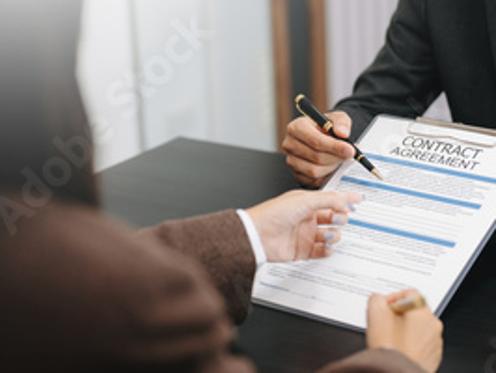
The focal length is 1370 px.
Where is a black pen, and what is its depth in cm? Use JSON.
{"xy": [329, 129], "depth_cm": 158.4}
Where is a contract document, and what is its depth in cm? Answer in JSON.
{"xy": [403, 221], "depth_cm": 144.7}
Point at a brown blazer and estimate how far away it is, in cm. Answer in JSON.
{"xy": [133, 349], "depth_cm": 104.5}
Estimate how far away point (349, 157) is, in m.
1.546
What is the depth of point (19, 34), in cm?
99.5
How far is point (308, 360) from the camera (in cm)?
131.2
